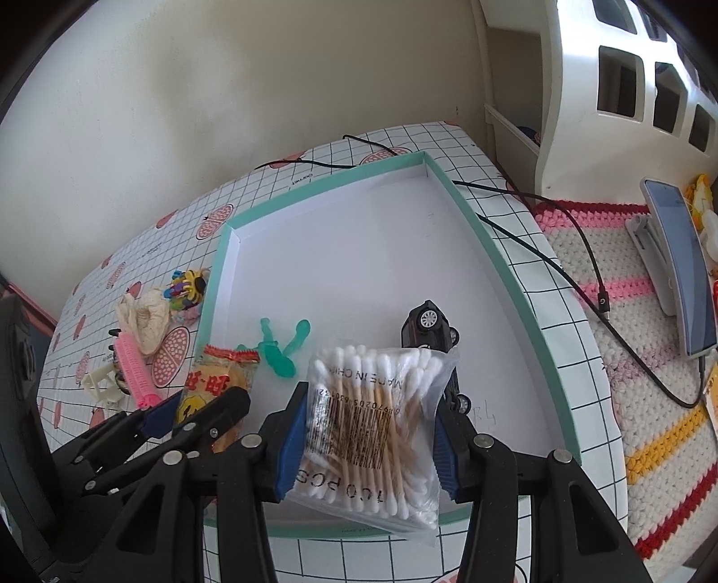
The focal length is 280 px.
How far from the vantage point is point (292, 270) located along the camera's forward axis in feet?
0.785

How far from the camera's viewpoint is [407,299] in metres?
0.193

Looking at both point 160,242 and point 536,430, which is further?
point 160,242

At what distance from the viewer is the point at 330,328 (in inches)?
7.81

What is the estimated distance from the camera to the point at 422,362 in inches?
3.96

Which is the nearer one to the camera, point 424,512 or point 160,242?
point 424,512

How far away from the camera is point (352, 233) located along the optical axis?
0.793 ft

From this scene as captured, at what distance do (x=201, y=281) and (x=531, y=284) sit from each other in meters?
0.300

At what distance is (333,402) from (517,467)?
2.69 inches

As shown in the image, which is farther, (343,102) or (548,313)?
(343,102)

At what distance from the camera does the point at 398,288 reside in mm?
200

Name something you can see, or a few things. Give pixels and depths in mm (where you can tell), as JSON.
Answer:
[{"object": "black toy car", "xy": [429, 328], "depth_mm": 143}, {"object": "stand", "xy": [652, 263]}]

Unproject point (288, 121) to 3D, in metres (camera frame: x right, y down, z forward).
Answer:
(-0.135, -0.349, 0.392)

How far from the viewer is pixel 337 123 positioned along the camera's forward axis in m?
0.403

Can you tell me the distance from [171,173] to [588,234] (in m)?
0.713

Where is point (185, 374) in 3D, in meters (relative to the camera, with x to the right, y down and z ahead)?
(-0.169, 0.056, 0.219)

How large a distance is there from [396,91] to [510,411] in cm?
48.8

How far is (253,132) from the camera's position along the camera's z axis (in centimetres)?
40.1
